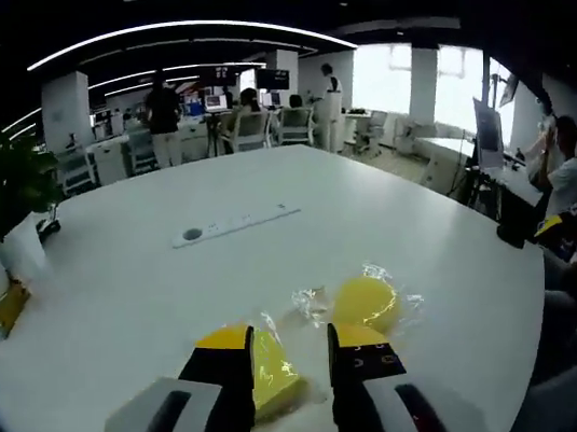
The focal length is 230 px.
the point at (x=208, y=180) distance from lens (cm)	70.4
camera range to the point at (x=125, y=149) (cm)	228.8
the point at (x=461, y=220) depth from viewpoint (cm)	47.6
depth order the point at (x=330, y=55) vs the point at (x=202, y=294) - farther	point at (x=330, y=55)
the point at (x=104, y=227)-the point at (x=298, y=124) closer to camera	point at (x=104, y=227)
